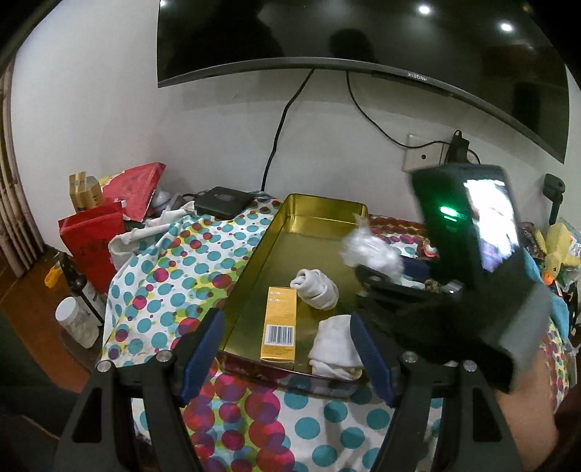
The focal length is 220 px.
Input: Report the point-to-point distance between the long gold tin tray located at (320, 207) and the bag located at (371, 250). Tell me briefly.
Output: The distance is about 0.237 metres.
Input: Before the grasp: does the yellow box fit within a 0.016 metres grip aperture?
Output: no
Input: nearer the camera? the long gold tin tray or the yellow box
Tell me briefly.
Output: The yellow box, by the look of it.
Input: Between the folded white cloth located at (334, 344) and the rolled white sock located at (315, 288), how far is it? Tell me briefly.
Output: Just about 0.075 metres.
Input: closer to camera: the rolled white sock or the folded white cloth? Tell me briefly.
Output: That would be the folded white cloth.
